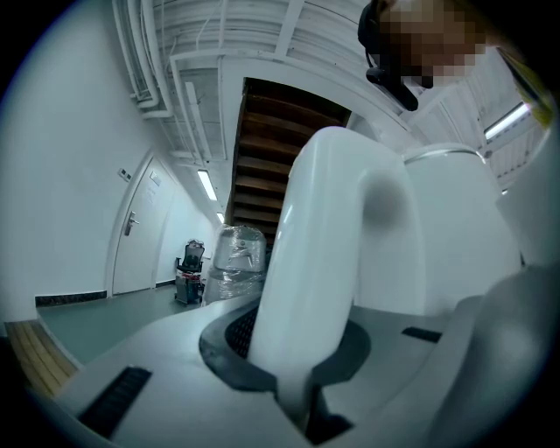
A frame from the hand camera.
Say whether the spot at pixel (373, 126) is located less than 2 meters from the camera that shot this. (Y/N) Y
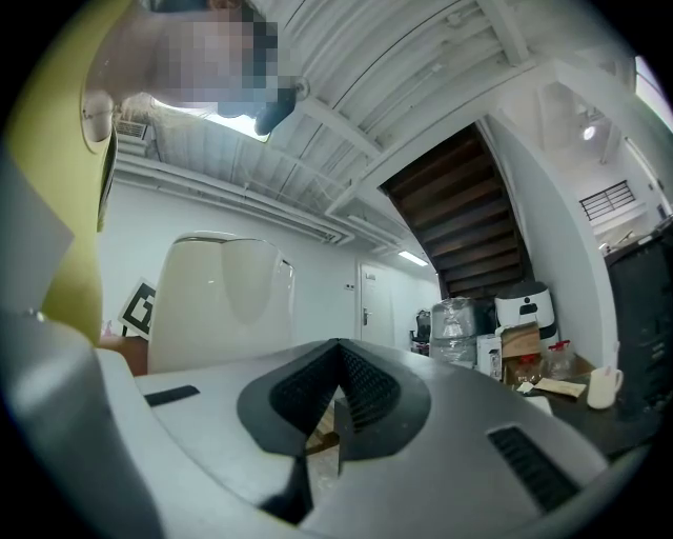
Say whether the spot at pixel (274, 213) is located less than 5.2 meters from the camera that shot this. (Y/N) Y
